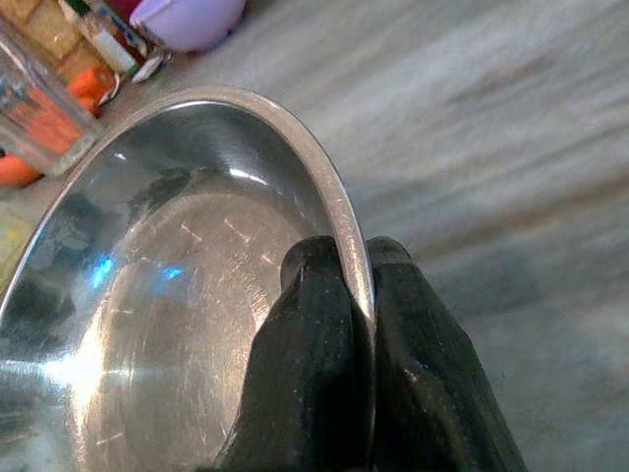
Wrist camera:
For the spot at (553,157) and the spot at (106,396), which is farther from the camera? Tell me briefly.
Probably the spot at (106,396).
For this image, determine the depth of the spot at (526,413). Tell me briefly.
It's roughly 9 centimetres from the lens.
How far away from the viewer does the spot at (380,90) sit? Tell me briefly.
It's roughly 19 centimetres from the lens.
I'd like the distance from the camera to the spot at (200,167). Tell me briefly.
It's 15 centimetres away.
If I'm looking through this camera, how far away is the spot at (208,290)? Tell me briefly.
Roughly 14 centimetres.
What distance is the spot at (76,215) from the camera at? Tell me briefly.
Its depth is about 16 centimetres.
